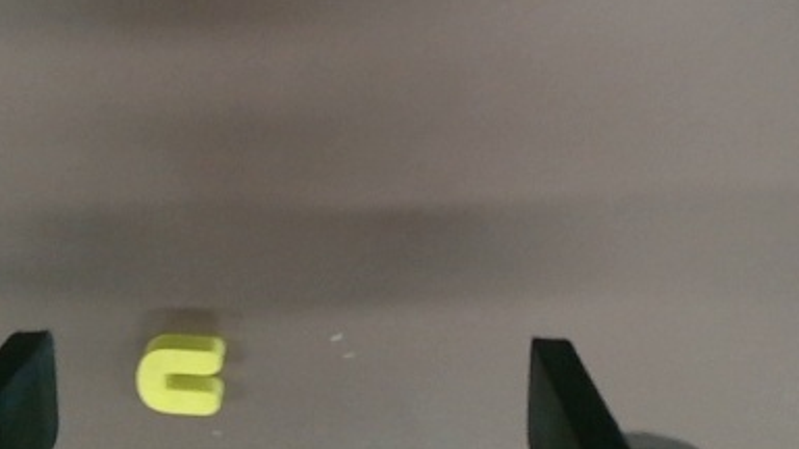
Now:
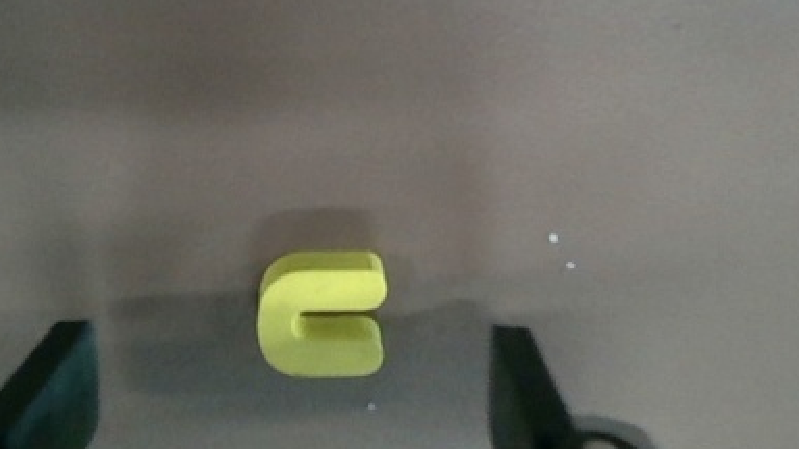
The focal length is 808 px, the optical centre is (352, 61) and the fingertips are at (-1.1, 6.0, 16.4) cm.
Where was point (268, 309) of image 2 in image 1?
[145, 368]
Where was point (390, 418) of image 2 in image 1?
[230, 440]
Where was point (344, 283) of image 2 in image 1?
[194, 358]
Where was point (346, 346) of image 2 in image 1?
[195, 395]
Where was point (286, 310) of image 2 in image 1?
[156, 371]
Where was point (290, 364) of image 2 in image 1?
[157, 404]
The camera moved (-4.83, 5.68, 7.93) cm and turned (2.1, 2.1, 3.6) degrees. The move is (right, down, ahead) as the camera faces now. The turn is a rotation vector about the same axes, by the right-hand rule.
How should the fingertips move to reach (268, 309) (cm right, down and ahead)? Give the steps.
In image 1: (145, 368)
Lens distortion: small
With the camera's turn undone = (145, 368) rotated by (-2.1, -2.1, -3.6) degrees = (131, 419)
Disparity in x = 131 - 268 = -137 px
Pixels from centre = 131 - 352 = -221 px
Depth = (focal length · move right - pixels from centre · move ahead) / disparity = (808 · (-4.83) - (-221) · 7.93) / (-137) = (-3902.64 - (-1752.53)) / (-137) = -2150.11 / (-137) = 15.7 cm
Right of the camera = (x - centre x) · depth / focal length = (268 - 352) · 15.7 / 808 = -1.6 cm
Down from the camera = (y - centre y) · depth / focal length = (309 - 61) · 15.7 / 808 = 4.8 cm
Offset = (right, down, depth) - fingertips = (-1.6, 4.8, 15.7) - (-1.1, 6.0, 16.4) = (-0.5, -1.2, -0.7) cm
Between the fingers? maybe
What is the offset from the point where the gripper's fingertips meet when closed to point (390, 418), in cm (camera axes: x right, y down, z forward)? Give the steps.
In image 1: (230, 440)
Lens distortion: small
With the camera's turn undone = (230, 440) rotated by (-2.1, -2.1, -3.6) degrees = (223, 487)
Disparity in x = 223 - 390 = -167 px
Pixels from centre = 223 - 352 = -129 px
Depth = (focal length · move right - pixels from centre · move ahead) / disparity = (808 · (-4.83) - (-129) · 7.93) / (-167) = (-3902.64 - (-1022.97)) / (-167) = -2879.67 / (-167) = 17.2 cm
Right of the camera = (x - centre x) · depth / focal length = (390 - 352) · 17.2 / 808 = 0.8 cm
Down from the camera = (y - centre y) · depth / focal length = (418 - 61) · 17.2 / 808 = 7.6 cm
Offset = (right, down, depth) - fingertips = (0.8, 7.6, 17.2) - (-1.1, 6.0, 16.4) = (1.9, 1.6, 0.8) cm
Between the fingers? no
